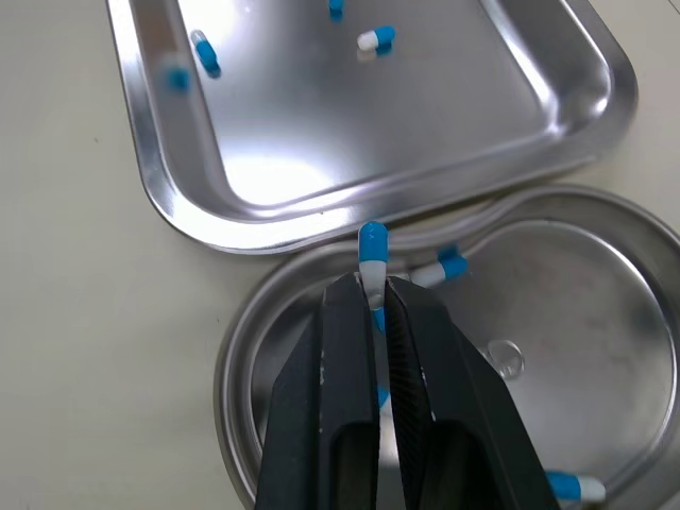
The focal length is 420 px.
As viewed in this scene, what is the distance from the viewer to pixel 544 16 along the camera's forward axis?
0.19 m

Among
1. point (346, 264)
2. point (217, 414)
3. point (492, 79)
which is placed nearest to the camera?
point (217, 414)

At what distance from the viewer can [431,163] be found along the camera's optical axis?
0.611ft

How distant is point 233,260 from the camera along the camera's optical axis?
16.8 cm

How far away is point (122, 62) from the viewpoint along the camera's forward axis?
173mm

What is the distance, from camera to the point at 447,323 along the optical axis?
0.248 feet

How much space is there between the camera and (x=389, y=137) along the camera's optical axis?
19.1cm

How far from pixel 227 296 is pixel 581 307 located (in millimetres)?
143

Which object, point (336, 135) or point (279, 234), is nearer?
point (279, 234)

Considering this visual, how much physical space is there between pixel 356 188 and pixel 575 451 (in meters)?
0.13

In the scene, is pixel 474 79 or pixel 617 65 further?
pixel 474 79

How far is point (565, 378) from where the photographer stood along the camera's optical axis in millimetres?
156

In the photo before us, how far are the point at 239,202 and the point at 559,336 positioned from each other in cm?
14.2

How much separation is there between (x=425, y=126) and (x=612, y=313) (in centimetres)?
11.3

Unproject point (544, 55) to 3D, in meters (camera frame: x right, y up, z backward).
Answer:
(0.099, 0.099, -0.197)

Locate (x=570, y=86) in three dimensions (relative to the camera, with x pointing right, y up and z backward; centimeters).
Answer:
(10.6, 8.0, -18.7)

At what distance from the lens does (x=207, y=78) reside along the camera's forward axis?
20.0 centimetres

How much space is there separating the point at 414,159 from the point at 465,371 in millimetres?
136

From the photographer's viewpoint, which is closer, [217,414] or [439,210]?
[217,414]

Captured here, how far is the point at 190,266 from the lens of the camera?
0.550ft

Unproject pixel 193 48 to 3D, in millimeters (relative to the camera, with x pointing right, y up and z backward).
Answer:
(-73, 105, -203)

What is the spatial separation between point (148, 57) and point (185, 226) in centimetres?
8.6

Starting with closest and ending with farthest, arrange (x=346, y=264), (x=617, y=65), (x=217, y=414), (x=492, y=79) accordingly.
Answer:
(x=217, y=414), (x=346, y=264), (x=617, y=65), (x=492, y=79)
